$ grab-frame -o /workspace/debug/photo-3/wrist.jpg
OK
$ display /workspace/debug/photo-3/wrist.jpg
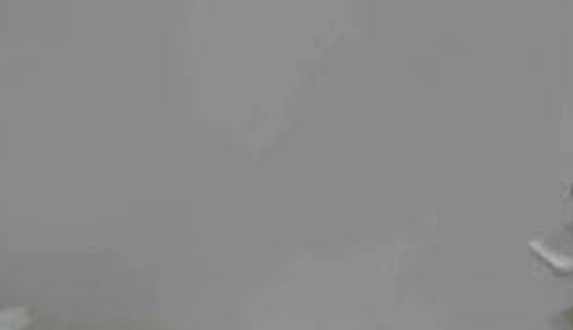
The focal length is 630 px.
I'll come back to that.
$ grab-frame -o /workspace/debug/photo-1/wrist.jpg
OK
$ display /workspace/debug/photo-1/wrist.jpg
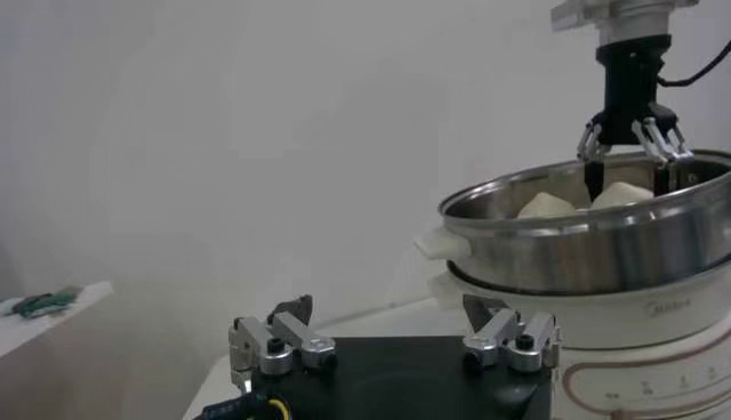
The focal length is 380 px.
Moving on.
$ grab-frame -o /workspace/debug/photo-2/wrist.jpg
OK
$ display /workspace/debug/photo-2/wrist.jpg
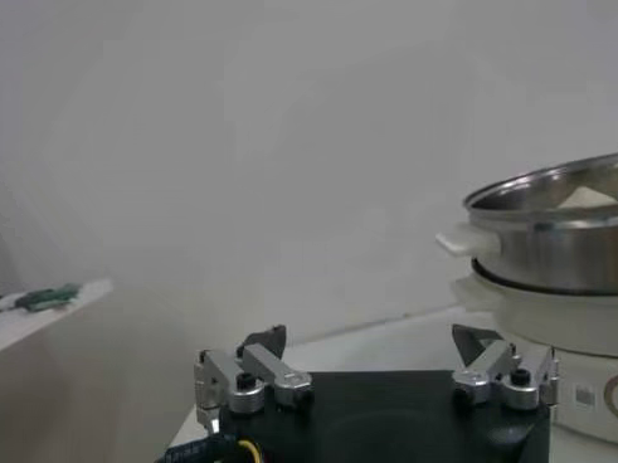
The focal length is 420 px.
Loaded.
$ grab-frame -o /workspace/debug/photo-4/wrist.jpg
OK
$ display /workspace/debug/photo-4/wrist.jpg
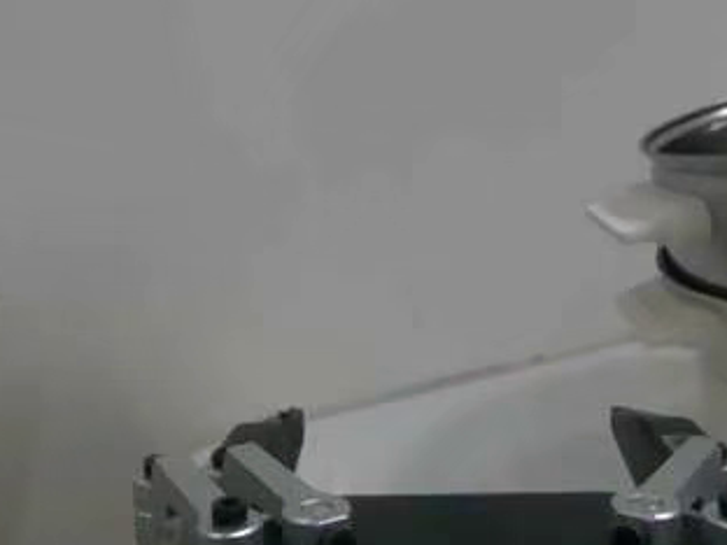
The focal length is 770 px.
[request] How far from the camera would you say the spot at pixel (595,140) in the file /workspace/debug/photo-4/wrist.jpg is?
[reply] 0.693m
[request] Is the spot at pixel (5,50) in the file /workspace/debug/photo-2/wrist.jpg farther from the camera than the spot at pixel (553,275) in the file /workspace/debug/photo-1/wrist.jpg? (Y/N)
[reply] Y
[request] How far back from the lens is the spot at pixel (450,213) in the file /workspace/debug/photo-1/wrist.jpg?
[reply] 0.485m
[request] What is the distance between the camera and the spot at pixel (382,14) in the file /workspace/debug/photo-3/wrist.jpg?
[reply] 0.686m
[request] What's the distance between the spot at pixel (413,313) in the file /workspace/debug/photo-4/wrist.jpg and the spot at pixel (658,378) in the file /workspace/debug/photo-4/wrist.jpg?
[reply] 0.236m
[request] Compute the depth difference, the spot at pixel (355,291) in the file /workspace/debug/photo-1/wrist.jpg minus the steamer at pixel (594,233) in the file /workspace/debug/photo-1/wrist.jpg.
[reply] 0.442m
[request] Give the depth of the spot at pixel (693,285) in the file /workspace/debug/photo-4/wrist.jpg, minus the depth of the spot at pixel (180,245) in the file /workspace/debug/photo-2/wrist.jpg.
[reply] -0.368m
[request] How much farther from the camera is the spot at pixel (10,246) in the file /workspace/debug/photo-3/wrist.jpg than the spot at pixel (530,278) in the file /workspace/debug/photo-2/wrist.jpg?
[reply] 0.428m
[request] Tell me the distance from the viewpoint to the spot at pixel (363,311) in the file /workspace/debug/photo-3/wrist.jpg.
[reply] 0.720m
